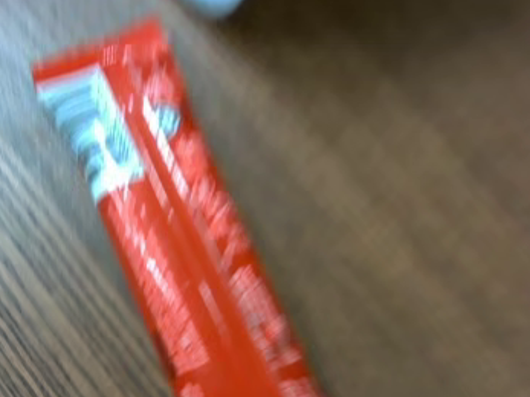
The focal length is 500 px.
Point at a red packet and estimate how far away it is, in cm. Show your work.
Position in the image: (110, 86)
Endpoints: (148, 329), (264, 278)
Size in pixels = sqrt((264 - 148)^2 + (329 - 278)^2) = 127 px
Real size ≈ 2.8 cm
Distance from the camera = focal length * real size / size in pixels = 500 * 2.8 / 127 = 11.0 cm
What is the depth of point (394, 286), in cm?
12.6
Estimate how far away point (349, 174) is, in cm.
13.2
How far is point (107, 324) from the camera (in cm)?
11.5
